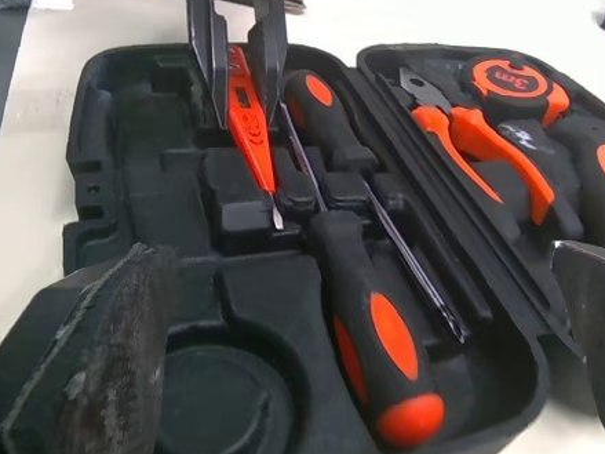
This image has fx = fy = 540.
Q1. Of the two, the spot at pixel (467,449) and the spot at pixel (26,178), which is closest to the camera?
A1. The spot at pixel (467,449).

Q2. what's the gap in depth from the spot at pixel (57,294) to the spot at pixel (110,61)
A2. Approx. 214 millimetres.

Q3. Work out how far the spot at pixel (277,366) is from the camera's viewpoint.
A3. Approx. 178 millimetres.

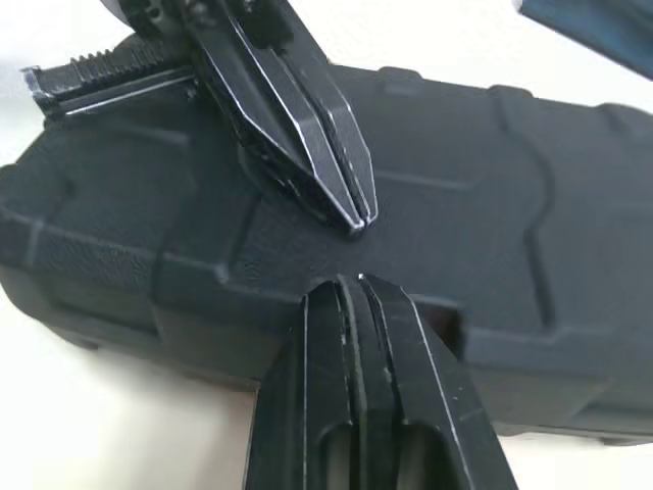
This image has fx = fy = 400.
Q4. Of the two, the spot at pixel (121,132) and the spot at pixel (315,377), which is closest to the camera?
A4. The spot at pixel (315,377).

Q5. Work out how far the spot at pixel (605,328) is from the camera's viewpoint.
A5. Approx. 95 millimetres.

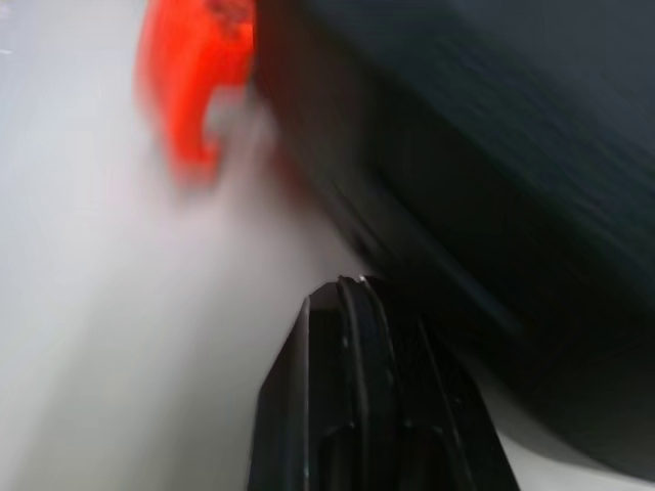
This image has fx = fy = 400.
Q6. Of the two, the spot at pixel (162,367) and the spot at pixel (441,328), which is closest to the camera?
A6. The spot at pixel (441,328).

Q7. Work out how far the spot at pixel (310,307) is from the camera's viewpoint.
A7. Approx. 68 millimetres.

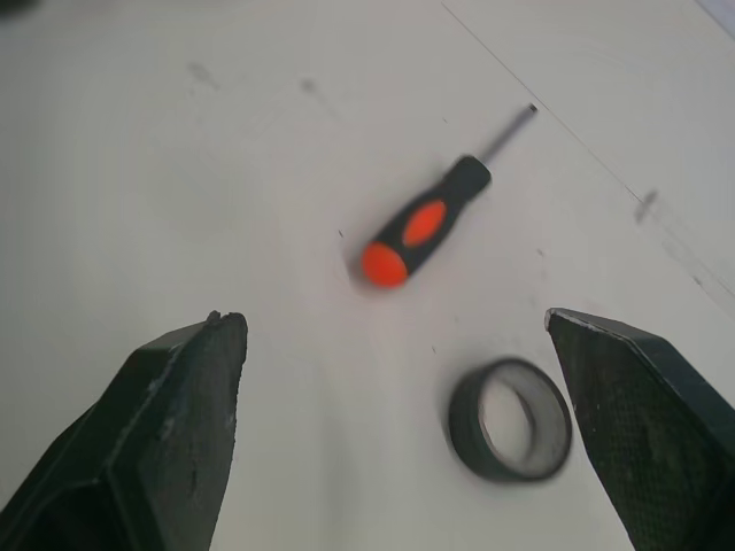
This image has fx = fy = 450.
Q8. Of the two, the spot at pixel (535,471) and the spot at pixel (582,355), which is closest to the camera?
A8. The spot at pixel (582,355).

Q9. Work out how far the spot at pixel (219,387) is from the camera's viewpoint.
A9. Approx. 83 millimetres.

